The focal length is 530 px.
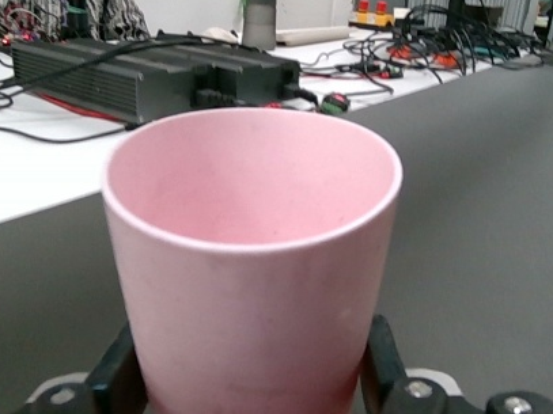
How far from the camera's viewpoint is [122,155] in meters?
0.126

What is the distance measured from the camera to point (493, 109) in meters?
0.723

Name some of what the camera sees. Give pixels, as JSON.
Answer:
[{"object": "cup", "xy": [253, 242]}]

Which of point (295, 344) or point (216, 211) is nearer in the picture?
point (295, 344)

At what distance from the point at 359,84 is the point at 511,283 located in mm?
612

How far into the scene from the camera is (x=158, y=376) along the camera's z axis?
12.0 centimetres

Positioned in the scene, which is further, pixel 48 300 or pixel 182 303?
pixel 48 300

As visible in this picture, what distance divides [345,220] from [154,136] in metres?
0.055

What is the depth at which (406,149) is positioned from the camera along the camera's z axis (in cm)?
52.3

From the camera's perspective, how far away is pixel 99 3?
5.069 feet

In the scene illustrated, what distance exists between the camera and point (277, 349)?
104mm

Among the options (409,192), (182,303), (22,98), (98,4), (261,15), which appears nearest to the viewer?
(182,303)

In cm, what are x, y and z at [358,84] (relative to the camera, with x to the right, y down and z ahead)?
(13.6, -20.4, 85.9)

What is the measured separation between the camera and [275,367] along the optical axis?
10.7cm

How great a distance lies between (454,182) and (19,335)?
0.345 m

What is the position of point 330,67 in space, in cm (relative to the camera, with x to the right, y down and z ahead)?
(10.5, -27.0, 99.6)

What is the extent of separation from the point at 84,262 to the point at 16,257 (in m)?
0.038

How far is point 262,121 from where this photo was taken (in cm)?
14.8
